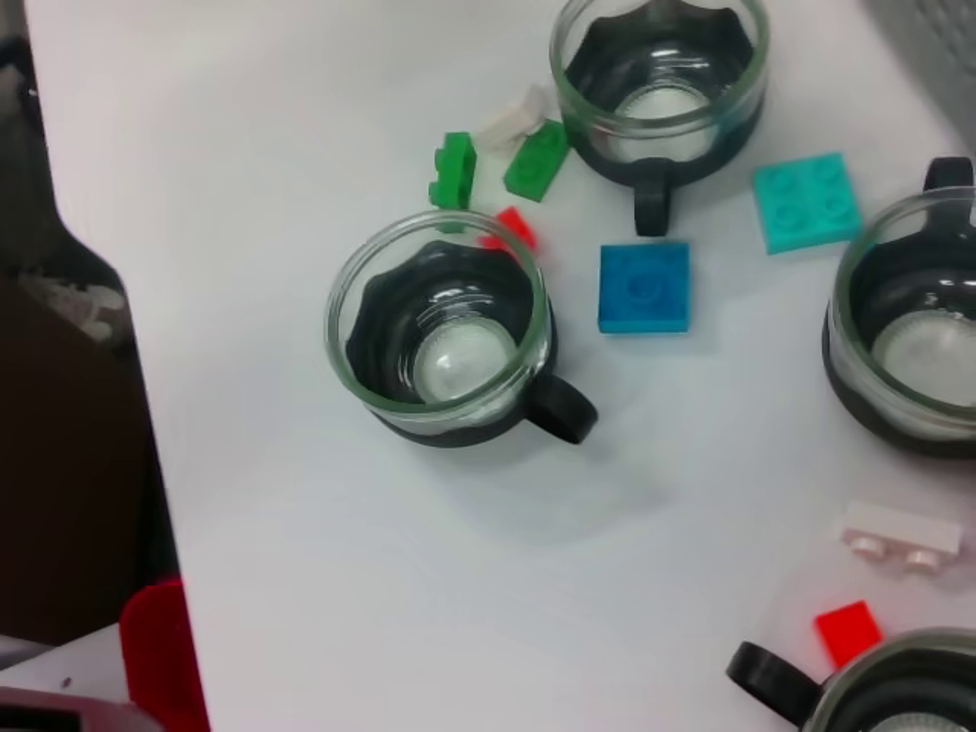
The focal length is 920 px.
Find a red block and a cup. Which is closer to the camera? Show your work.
Red block: at (848, 632), depth ≈ 28.0 cm
Cup: at (438, 319), depth ≈ 35.2 cm
Compare the depths: 28.0 < 35.2
Answer: red block
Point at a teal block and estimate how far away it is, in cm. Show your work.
Location: (804, 197)
Edge pixels: (799, 161), (815, 245)
Size in pixels = √((815 - 799)² + (245 - 161)²) = 86 px
True size ≈ 3.3 cm
Distance from the camera = focal length × true size / size in pixels = 920 × 3.3 / 86 = 35.3 cm
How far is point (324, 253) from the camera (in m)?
0.38
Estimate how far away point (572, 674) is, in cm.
29.8
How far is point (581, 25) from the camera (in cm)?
34.9
